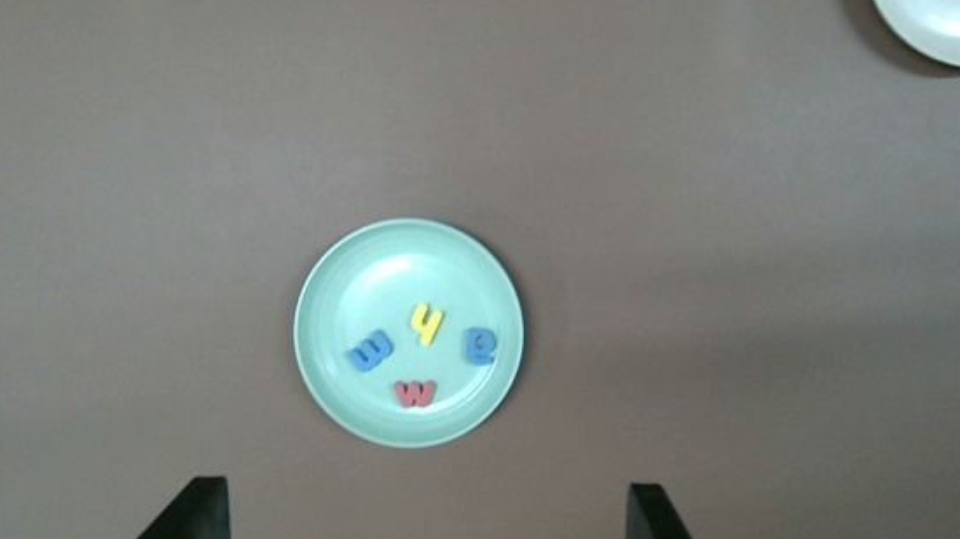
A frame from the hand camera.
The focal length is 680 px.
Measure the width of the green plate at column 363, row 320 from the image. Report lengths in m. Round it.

I'd put it at 0.20m.

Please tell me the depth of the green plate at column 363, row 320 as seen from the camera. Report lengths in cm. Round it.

Somewhere near 61cm.

